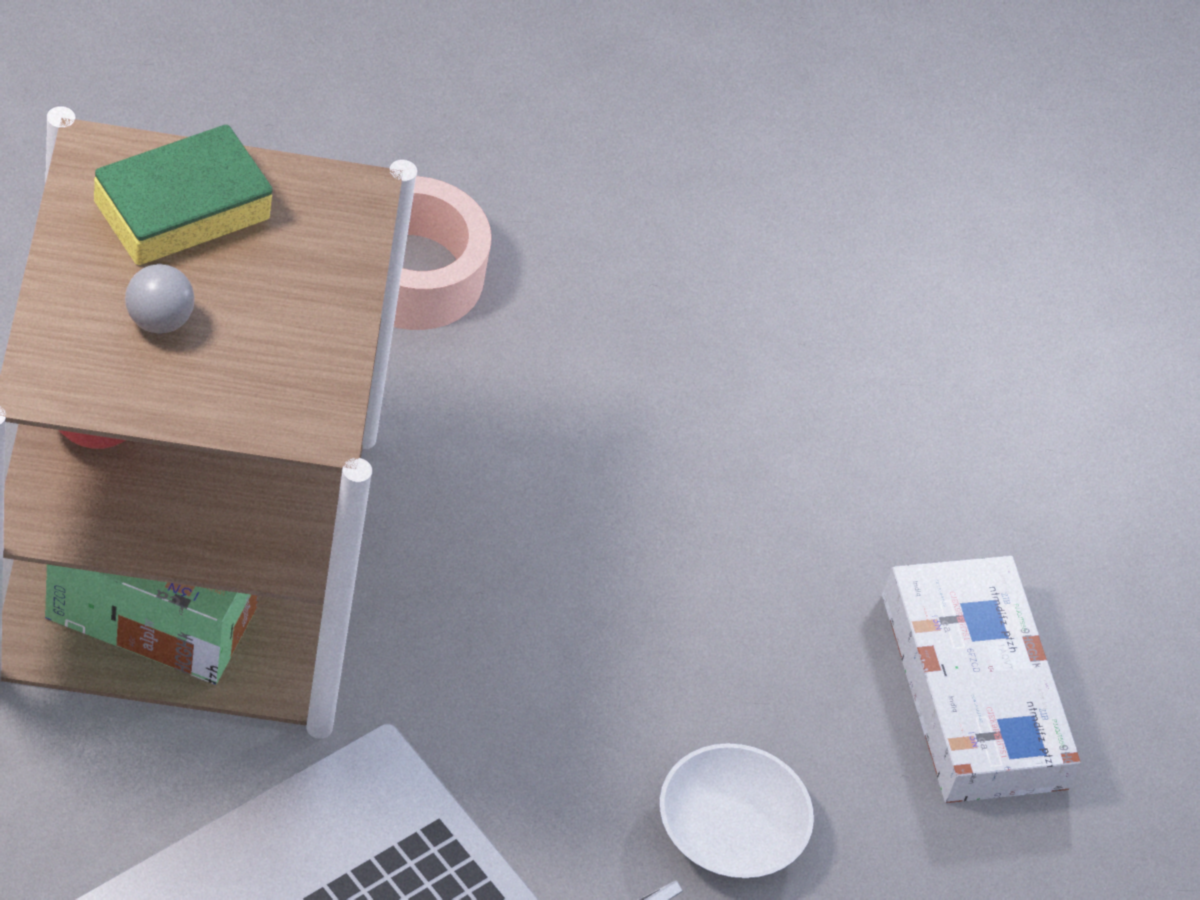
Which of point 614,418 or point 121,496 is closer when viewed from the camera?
point 121,496

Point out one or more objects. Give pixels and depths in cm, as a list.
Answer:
- ball (159,298): 220.9 cm
- bowl (736,810): 243.1 cm

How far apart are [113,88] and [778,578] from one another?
2.136 ft

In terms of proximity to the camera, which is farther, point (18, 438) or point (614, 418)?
point (614, 418)

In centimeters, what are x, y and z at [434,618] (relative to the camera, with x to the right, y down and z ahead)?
(-11.5, 11.7, 249.6)

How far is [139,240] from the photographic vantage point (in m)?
2.25

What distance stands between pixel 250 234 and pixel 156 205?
0.225ft

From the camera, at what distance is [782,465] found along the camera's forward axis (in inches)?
103.21

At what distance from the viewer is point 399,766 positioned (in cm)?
240.5

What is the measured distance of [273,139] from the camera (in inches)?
108.00

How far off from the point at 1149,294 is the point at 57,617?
893mm

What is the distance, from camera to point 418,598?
250.4 centimetres

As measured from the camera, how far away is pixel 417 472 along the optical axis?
257.1 centimetres

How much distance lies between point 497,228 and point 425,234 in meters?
0.06

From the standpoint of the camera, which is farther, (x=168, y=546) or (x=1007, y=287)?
(x=1007, y=287)

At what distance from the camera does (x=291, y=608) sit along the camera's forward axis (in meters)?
2.48

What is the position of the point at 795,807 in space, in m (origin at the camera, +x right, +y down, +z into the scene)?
(0.132, 0.242, 2.427)

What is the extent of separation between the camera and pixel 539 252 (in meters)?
2.71
